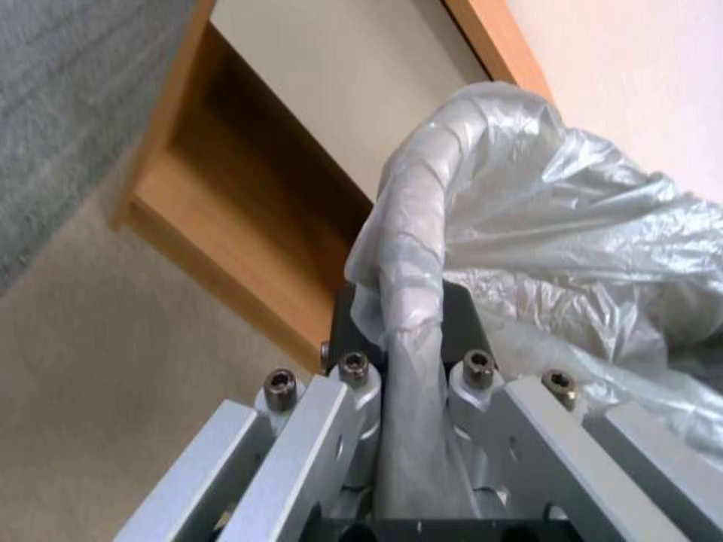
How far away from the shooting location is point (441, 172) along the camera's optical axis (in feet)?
0.342

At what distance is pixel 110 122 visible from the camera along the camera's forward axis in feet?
1.697

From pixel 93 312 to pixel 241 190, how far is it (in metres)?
0.221

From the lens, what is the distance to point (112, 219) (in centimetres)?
45.5

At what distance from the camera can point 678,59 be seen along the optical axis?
58.3 centimetres

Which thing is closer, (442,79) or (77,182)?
(442,79)

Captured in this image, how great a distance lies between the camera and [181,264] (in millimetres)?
501

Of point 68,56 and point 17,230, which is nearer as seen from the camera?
point 17,230

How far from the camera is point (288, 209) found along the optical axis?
60.6cm

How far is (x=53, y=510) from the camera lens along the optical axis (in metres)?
0.339

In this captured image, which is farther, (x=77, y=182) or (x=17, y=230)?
(x=77, y=182)

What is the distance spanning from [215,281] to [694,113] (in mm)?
807

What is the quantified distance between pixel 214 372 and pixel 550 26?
2.115 ft

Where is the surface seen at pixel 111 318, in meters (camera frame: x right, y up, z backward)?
(-0.293, -0.042, -0.428)

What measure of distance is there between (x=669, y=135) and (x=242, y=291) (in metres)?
0.752

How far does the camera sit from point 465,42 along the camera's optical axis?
0.940 ft

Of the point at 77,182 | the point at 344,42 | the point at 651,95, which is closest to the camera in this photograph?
the point at 344,42

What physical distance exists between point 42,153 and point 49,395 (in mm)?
226

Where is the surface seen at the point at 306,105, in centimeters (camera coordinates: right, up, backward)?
(-5.1, 11.5, -34.2)

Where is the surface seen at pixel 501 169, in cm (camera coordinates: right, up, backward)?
(4.8, 2.6, -12.6)

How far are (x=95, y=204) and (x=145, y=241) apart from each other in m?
0.065

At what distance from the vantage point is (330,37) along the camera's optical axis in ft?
0.995

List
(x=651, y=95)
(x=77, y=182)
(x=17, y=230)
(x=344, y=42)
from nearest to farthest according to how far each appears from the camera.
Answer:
(x=344, y=42)
(x=17, y=230)
(x=77, y=182)
(x=651, y=95)
